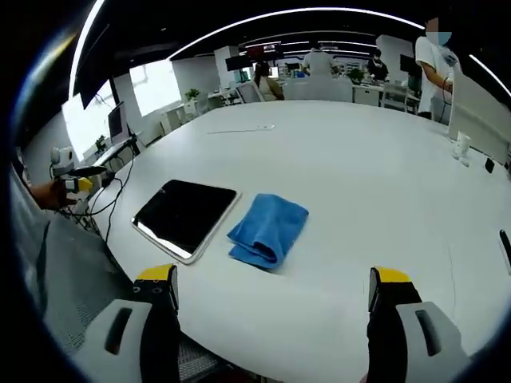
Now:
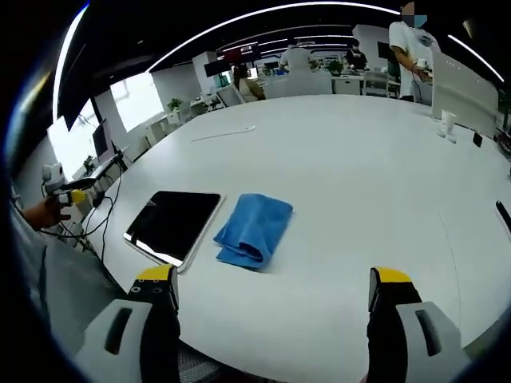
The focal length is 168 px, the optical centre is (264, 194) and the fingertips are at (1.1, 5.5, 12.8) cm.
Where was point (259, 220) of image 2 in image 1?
[275, 221]
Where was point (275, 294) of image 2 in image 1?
[283, 295]
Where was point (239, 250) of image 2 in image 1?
[252, 248]
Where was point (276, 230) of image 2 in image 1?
[291, 233]
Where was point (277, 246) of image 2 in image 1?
[290, 248]
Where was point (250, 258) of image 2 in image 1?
[263, 258]
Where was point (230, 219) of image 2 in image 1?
[245, 217]
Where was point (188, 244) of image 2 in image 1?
[199, 237]
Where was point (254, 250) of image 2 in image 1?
[268, 251]
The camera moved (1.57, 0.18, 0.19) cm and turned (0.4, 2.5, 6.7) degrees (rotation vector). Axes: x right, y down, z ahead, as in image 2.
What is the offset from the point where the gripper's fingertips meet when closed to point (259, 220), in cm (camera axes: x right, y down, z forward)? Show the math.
Same point in image 1: (275, 221)
Lens distortion: small
With the camera's turn undone = (275, 221) rotated by (-0.4, -2.5, -6.7) degrees = (271, 221)
Parallax in x = 271 − 259 = 12 px
Pixels from centre = 271 − 264 = 7 px
Depth = (focal length × move right − pixels from centre × move ahead) ÷ parallax = (168 × 1.57 − 7 × 0.19) ÷ 12 = (263.76 − 1.33) ÷ 12 = 262.43 ÷ 12 = 21.9 cm
Right of the camera = (x − centre x) × depth ÷ focal length = (259 − 264) × 21.9 ÷ 168 = -0.7 cm
Down from the camera = (y − centre y) × depth ÷ focal length = (220 − 194) × 21.9 ÷ 168 = 3.4 cm
Offset = (right, down, depth) − fingertips = (-0.7, 3.4, 21.9) − (1.1, 5.5, 12.8) = (-1.8, -2.1, 9.1) cm
Is that point where the fingertips would close? no
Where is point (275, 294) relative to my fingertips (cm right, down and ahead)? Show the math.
Same point in image 1: (283, 295)
Lens distortion: too large to triangulate
Estimated depth ≈ 15.8 cm
Right of the camera ≈ 1.2 cm
Down from the camera ≈ 10.7 cm
Offset = (right, down, depth) − fingertips = (1.2, 10.7, 15.8) − (1.1, 5.5, 12.8) = (0.1, 5.2, 3.0) cm
Is that point where the fingertips would close? no
